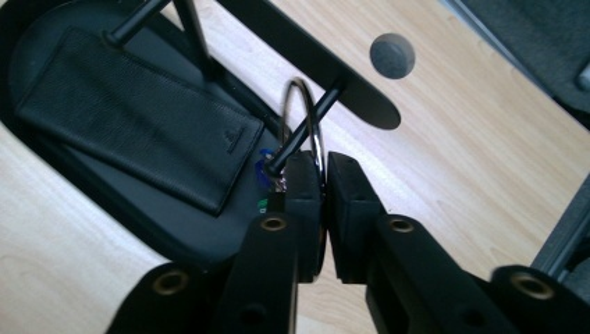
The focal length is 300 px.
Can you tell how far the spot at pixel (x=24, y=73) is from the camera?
I'd say 10.6 inches.
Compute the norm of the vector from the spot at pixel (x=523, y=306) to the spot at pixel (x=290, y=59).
That's roughly 4.1 inches.
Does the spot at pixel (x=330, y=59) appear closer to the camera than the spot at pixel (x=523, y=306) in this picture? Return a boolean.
False
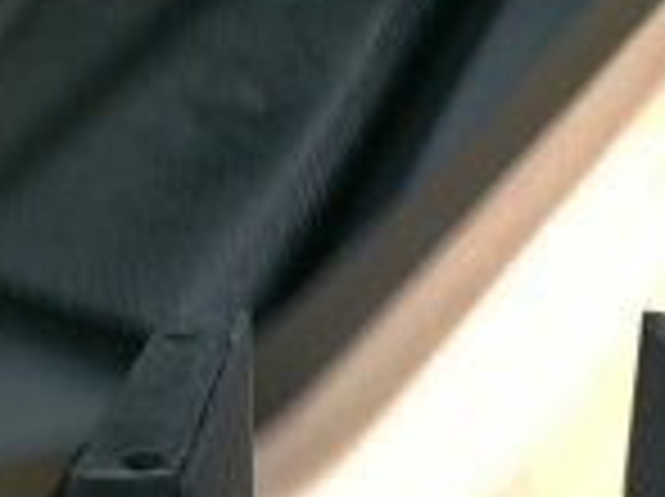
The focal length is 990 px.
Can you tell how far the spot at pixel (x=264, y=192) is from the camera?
I'd say 7.6 inches.
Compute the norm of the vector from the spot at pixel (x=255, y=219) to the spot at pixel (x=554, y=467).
That's roughly 2.9 inches.
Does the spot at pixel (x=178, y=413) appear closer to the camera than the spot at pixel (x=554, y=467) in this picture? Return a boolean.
True
